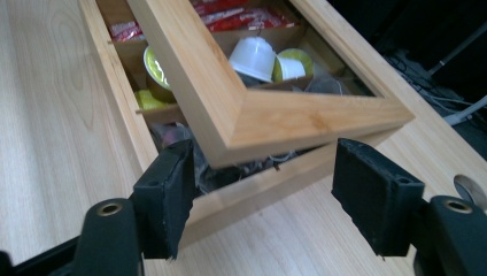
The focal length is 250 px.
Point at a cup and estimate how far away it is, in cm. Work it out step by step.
Position in the image: (253, 56)
Opposite edges: (235, 49), (273, 63)
Size in the image = √((273 − 235)² + (63 − 49)²) = 40 px
Physical size ≈ 3.9 cm
Distance = focal length × physical size / size in the image = 250 × 3.9 / 40 = 24.4 cm
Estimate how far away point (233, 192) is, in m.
0.15
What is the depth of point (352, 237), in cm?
23.9
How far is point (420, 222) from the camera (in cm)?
6.5
